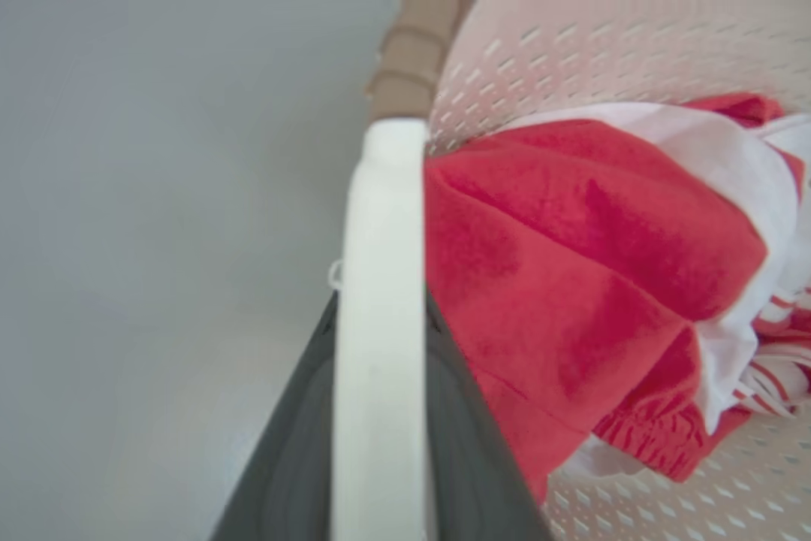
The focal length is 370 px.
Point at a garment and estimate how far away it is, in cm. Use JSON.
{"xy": [610, 215], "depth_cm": 11.9}
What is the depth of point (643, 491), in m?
0.18
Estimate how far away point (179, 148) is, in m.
0.17
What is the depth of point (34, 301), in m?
0.17
